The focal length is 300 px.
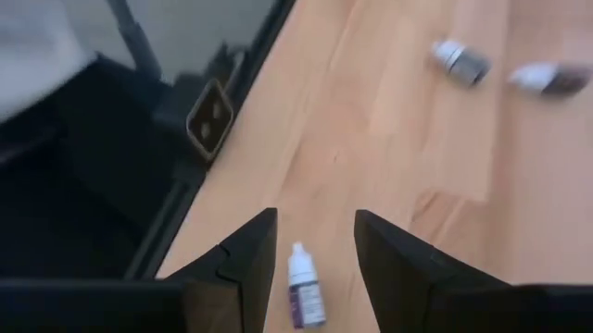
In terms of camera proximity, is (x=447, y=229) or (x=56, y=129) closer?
(x=447, y=229)

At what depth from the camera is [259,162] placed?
228 millimetres

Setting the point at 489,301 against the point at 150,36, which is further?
the point at 150,36

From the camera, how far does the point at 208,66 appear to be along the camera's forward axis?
21.6 cm

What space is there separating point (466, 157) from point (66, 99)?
1.111 feet

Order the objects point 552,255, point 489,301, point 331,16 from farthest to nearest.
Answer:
1. point 331,16
2. point 552,255
3. point 489,301

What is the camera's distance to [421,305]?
0.062 m

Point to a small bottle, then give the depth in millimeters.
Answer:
[304,291], 170 millimeters

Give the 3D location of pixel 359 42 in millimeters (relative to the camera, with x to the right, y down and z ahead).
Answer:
(59, -115, 272)

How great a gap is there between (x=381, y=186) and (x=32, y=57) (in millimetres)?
351

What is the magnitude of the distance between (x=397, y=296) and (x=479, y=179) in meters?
0.175

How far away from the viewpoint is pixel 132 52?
0.287m

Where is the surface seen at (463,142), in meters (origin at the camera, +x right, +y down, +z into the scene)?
(0.126, -0.019, 0.223)

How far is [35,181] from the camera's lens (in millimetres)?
234

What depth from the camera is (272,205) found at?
0.213m

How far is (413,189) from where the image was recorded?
8.29 inches

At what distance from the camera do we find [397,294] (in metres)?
0.072

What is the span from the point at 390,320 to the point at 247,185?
15.8 cm
